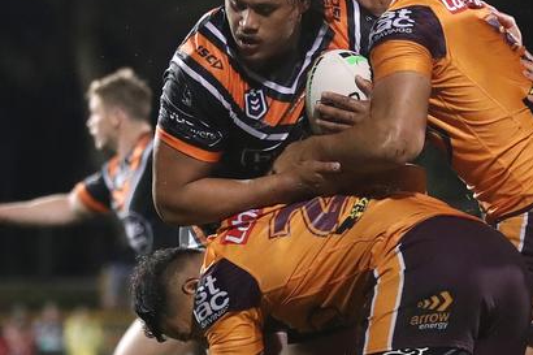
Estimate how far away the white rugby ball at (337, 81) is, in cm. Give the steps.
Edges: (322, 53), (322, 131)
Physical size ≈ 25.2 cm
Size in the image = 131 − 53 = 78 px
Focal length ≈ 2820 px
Depth = focal length × physical size / size in the image = 2820 × 25.2 / 78 = 911.1 cm
